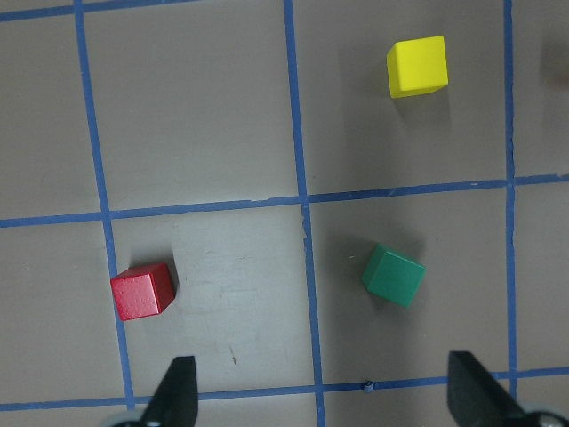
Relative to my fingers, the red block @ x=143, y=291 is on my left.
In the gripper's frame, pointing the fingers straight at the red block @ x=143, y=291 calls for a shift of 17 cm left and 6 cm down.
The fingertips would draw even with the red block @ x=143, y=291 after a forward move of 29 cm.
